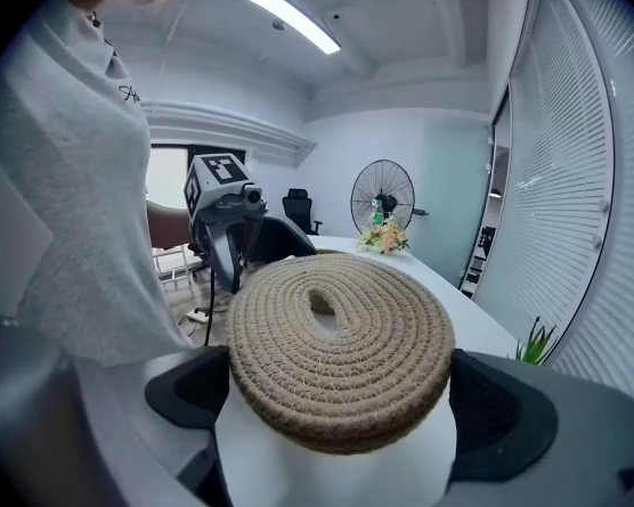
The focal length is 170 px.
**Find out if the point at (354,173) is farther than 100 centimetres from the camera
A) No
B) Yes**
B

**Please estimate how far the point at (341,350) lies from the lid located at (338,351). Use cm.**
0.2 centimetres.

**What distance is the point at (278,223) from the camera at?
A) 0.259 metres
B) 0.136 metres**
A

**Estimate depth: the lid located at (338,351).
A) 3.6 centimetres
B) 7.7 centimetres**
B

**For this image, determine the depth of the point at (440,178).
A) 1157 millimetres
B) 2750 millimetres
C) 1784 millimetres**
C

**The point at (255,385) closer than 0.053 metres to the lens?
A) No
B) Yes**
A

